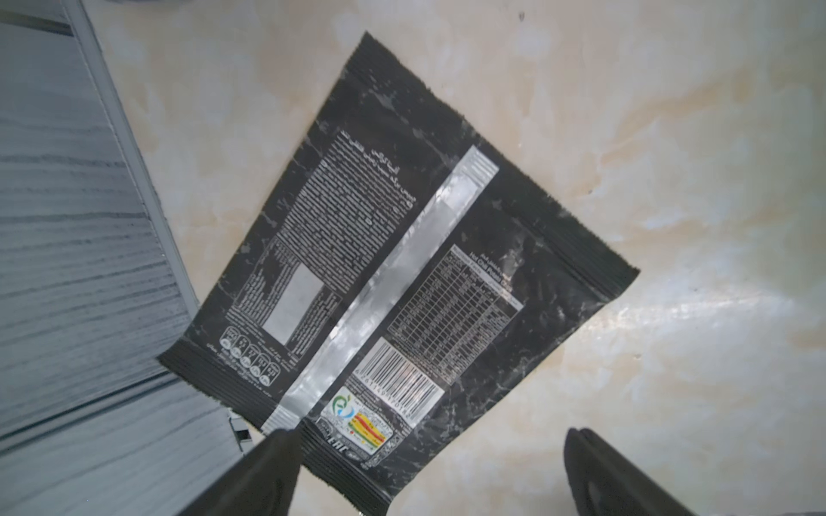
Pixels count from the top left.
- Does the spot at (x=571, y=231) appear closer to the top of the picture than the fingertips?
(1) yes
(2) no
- (1) yes
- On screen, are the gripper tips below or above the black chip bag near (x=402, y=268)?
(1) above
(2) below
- (2) below
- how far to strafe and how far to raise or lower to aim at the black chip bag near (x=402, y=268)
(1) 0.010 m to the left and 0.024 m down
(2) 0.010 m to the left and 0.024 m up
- (2) 0.010 m to the left and 0.024 m up
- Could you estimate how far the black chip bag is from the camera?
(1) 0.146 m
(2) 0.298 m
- (1) 0.146 m
